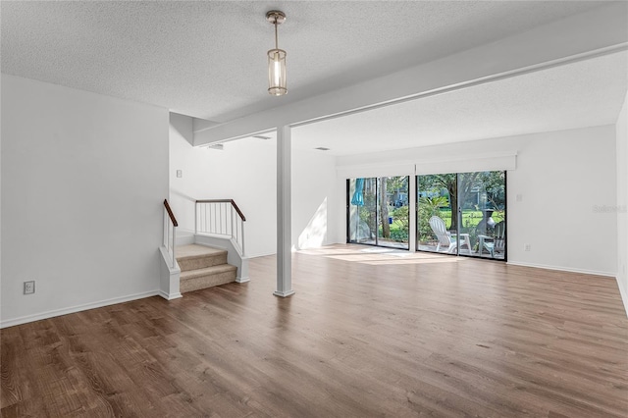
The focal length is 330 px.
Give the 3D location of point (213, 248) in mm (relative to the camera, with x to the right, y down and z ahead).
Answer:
(-1672, 661, 5410)

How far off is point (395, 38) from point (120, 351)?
3.38 metres

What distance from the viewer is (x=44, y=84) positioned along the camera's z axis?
3502 mm

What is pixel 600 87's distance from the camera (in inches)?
143

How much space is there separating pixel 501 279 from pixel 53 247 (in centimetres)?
608

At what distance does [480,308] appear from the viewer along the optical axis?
3.75 metres

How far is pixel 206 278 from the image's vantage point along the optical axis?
15.4 feet

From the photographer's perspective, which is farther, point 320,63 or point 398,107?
point 398,107

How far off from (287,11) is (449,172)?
5943mm

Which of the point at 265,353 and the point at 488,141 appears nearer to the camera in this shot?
the point at 265,353

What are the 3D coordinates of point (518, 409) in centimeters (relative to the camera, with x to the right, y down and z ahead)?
(122, 119, 194)

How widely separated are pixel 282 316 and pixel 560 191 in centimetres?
550

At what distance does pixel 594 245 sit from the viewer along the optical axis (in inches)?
217

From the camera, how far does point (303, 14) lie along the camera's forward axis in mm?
2225

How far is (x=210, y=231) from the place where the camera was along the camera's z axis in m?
6.41

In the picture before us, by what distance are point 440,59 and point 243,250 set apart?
3641mm

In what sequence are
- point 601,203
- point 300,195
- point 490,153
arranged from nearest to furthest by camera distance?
point 601,203, point 490,153, point 300,195

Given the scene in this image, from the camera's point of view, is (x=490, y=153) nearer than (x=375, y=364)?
No

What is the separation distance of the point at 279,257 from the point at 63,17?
3.15 m

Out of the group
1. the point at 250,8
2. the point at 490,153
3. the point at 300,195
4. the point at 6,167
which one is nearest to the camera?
the point at 250,8

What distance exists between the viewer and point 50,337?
3.01 meters

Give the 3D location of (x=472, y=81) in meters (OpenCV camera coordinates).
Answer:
(1.33, -1.07, 2.73)

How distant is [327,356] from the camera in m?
2.60
